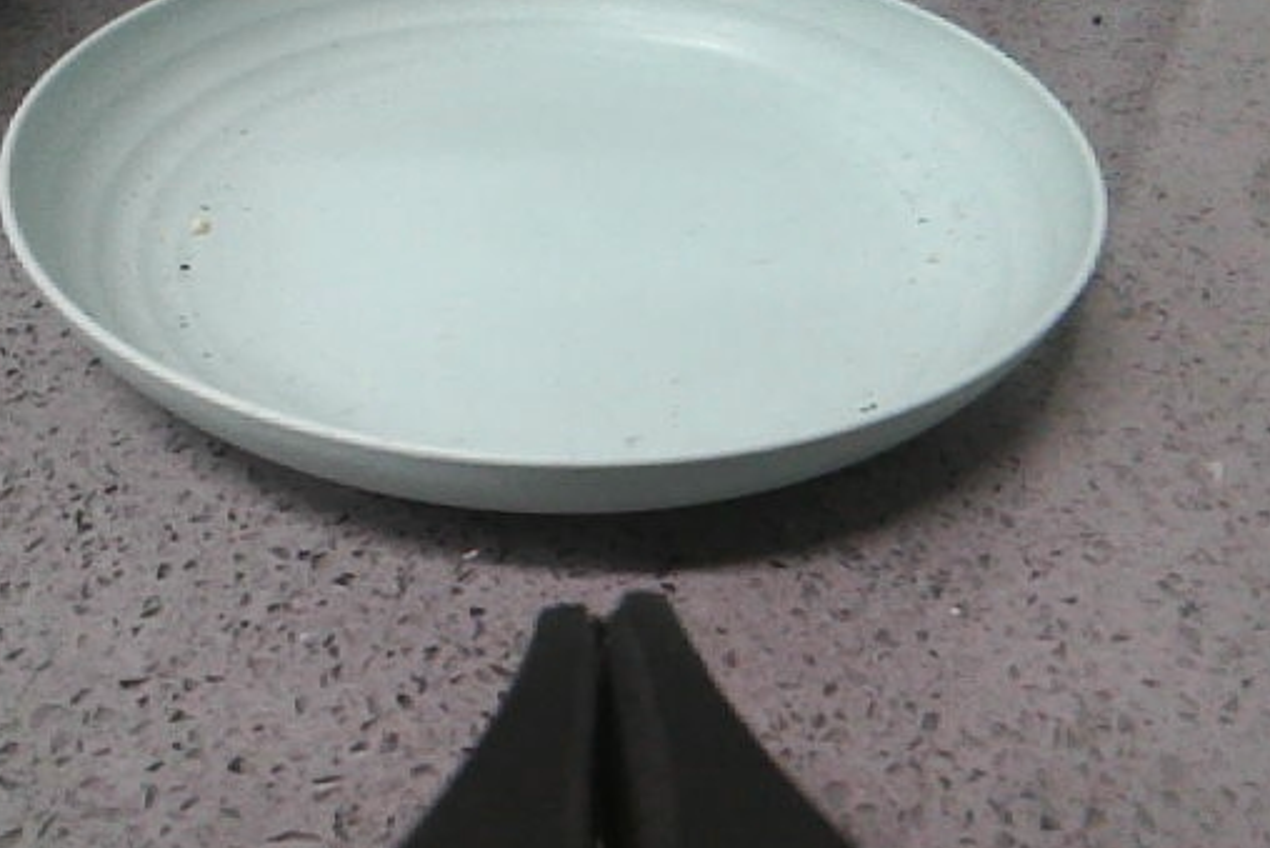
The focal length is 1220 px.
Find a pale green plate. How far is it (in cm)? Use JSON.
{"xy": [541, 223], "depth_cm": 25.7}
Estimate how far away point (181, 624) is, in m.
0.174
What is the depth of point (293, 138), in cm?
27.9
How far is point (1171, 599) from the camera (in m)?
0.187
